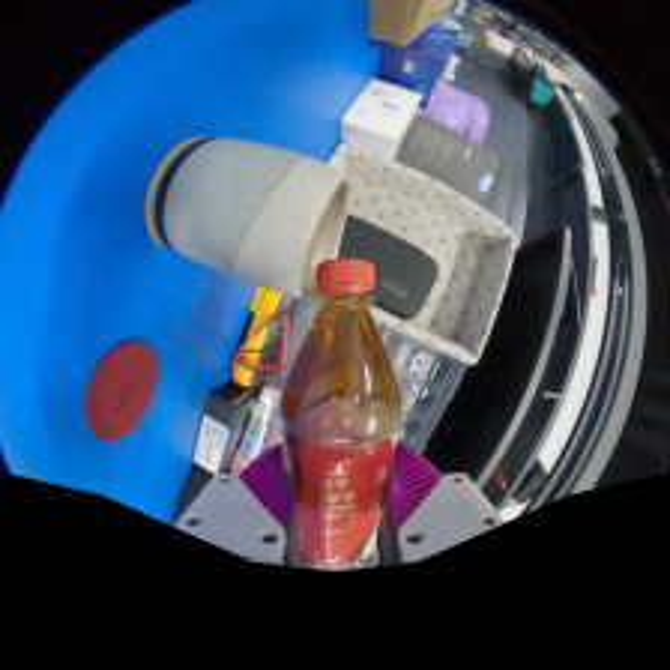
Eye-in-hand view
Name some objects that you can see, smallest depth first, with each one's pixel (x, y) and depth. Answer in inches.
1. grey ceramic mug: [255, 213]; 3.8 in
2. black box: [228, 408]; 13.2 in
3. yellow multimeter: [264, 303]; 13.8 in
4. black electronic device: [405, 273]; 14.1 in
5. dark grey box: [429, 148]; 14.8 in
6. polka dot storage box: [474, 252]; 16.9 in

